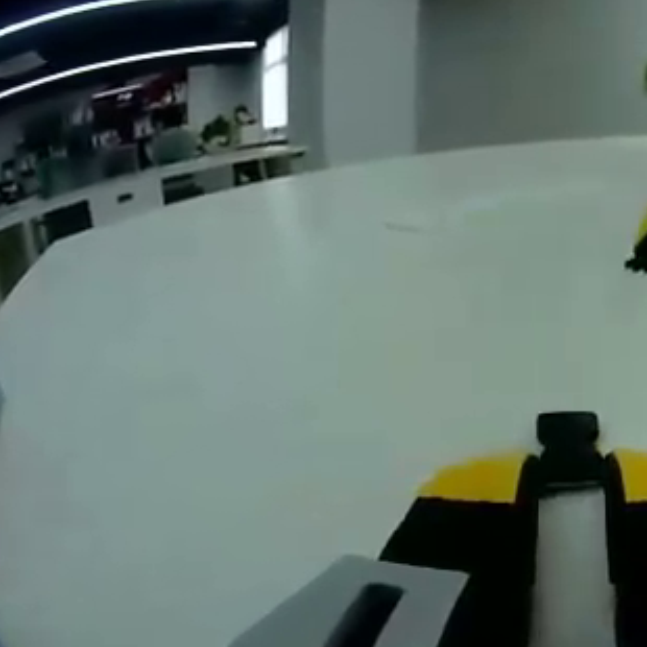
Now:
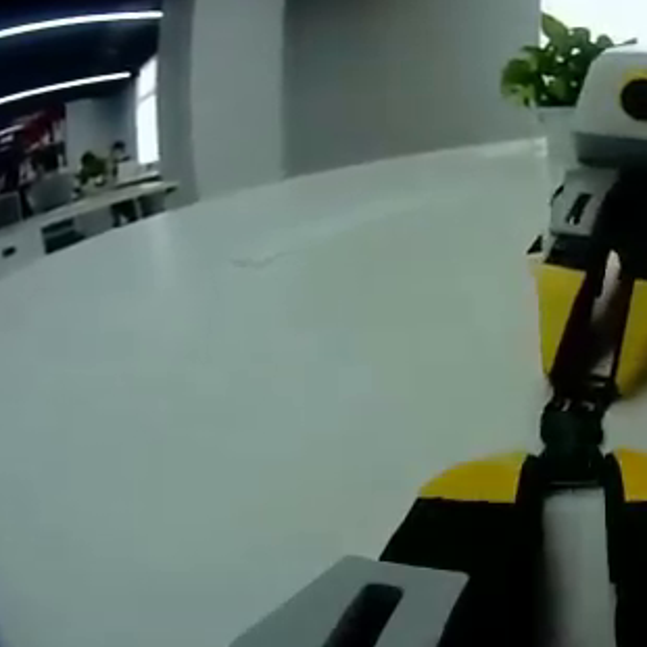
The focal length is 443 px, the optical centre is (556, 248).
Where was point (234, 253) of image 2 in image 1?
[386, 218]
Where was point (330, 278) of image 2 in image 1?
[493, 250]
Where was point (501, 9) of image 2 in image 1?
[640, 4]
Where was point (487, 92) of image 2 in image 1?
[629, 86]
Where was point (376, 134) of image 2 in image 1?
[511, 118]
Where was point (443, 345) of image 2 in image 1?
[618, 321]
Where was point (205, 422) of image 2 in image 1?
[376, 371]
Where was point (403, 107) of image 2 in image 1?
[540, 94]
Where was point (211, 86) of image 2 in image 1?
[345, 60]
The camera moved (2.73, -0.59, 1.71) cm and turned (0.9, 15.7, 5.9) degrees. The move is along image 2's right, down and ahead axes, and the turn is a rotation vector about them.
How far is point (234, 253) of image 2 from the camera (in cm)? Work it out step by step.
In image 1: (386, 218)
Lens distortion: too large to triangulate
Depth ≈ 33.7 cm
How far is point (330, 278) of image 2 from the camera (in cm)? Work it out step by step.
In image 1: (493, 250)
Lens distortion: too large to triangulate
Depth ≈ 27.9 cm
